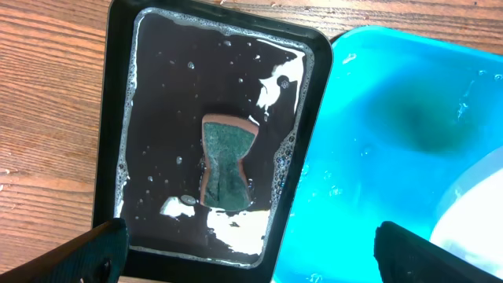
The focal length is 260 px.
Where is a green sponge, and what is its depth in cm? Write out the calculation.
Location: (229, 132)
Endpoints: (222, 208), (231, 117)
Apparent span = √((231 − 222)² + (208 − 117)²) = 91 px
True span ≈ 9.1 cm
Depth = focal length × true span ÷ apparent span = 260 × 9.1 ÷ 91 = 26.0 cm
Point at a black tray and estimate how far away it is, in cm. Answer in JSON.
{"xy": [147, 266], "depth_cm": 27.7}
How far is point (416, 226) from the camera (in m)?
0.300
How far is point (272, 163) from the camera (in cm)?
27.1
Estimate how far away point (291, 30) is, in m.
0.221
